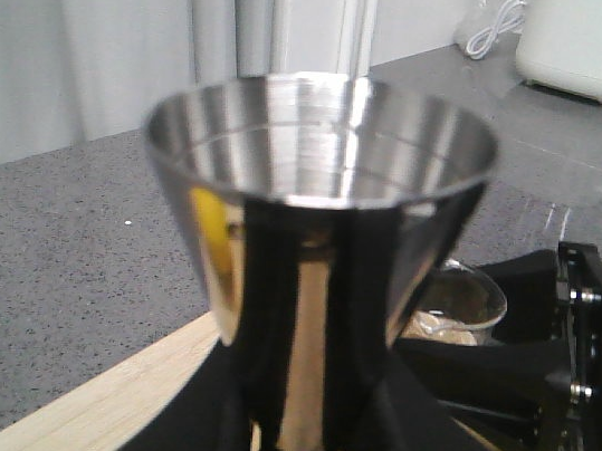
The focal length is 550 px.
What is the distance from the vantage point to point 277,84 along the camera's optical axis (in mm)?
114

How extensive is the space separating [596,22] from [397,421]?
83.9 cm

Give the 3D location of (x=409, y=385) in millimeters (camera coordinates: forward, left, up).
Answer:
(81, -16, -23)

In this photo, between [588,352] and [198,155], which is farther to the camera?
[588,352]

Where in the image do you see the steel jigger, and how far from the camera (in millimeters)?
(317, 243), 62 millimeters

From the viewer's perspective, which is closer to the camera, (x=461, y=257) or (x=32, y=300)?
(x=32, y=300)

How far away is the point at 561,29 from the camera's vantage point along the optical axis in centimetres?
78.0

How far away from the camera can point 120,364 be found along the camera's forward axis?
0.319 m

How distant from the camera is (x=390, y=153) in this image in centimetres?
11.7

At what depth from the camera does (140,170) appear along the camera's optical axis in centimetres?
54.7

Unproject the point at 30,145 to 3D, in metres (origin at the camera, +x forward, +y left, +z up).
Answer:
(0.555, 0.271, 0.080)

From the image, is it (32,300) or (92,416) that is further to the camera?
(32,300)

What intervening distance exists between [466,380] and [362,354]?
167 millimetres

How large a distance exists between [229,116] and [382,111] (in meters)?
0.032

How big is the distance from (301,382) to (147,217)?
1.391 feet

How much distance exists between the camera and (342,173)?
121 mm

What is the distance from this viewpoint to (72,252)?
43.0cm

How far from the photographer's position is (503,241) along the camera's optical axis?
0.487 m
